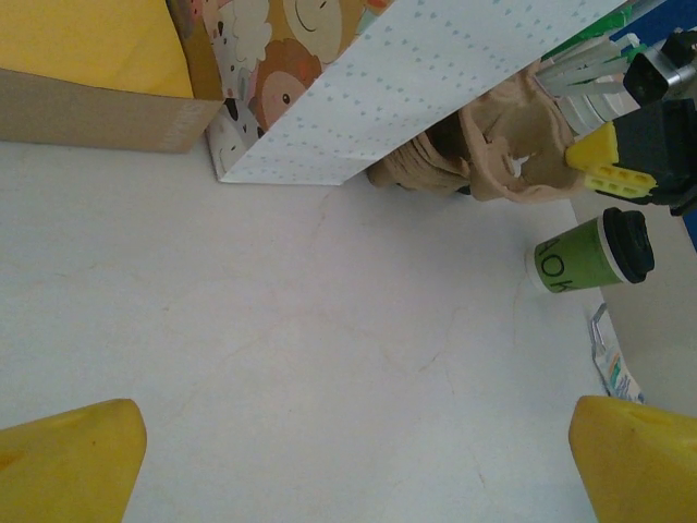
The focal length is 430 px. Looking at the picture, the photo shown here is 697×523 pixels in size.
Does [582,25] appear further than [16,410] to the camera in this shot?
Yes

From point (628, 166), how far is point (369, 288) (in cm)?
21.0

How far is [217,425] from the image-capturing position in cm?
23.6

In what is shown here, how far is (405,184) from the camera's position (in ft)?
1.18

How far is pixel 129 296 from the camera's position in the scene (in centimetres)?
22.8

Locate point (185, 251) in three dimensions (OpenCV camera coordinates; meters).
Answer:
(-0.098, -0.006, 0.256)

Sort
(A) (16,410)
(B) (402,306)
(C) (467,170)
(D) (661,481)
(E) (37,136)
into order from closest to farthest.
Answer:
(D) (661,481)
(A) (16,410)
(E) (37,136)
(C) (467,170)
(B) (402,306)

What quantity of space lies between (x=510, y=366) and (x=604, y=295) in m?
0.41

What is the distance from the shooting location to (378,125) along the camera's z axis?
26.7 cm

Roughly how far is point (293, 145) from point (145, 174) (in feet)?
0.30

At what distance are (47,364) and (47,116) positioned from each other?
4.57 inches

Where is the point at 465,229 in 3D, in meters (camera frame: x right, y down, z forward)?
(0.128, -0.035, 0.472)

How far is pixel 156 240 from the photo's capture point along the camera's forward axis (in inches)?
9.72

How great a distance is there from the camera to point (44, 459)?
67 millimetres

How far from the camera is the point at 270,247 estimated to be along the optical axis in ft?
0.97

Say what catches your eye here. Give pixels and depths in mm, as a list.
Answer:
- takeout coffee [577,259]: 487 mm

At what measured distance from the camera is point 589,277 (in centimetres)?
48.5

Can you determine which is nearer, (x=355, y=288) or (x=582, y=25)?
(x=582, y=25)
